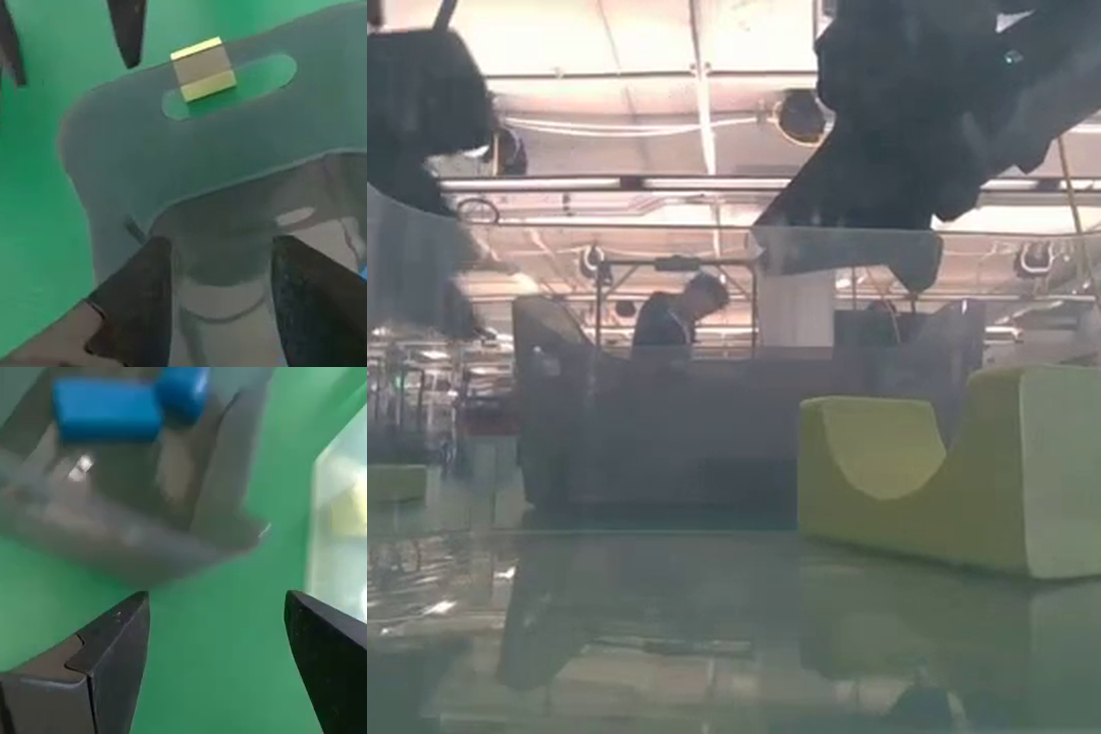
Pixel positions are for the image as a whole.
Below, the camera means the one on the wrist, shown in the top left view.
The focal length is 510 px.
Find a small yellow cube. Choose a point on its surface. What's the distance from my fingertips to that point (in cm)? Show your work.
Where the fingertips would meet: at (219, 256), depth ≈ 10.9 cm
Small yellow cube: at (204, 69), depth ≈ 19.5 cm
Forward = object depth - fingertip depth = 19.5 - 10.9 = 8.6 cm
Right of the fingertips ≈ 0.3 cm
Down from the fingertips ≈ -5.7 cm
Total distance = sqrt(forward^2 + right^2 + down^2) = sqrt(8.6^2 + 0.3^2 + (-5.7)^2) = 10.3 cm
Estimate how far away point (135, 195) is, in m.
0.228
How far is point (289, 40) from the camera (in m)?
0.192
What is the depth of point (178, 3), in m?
0.346
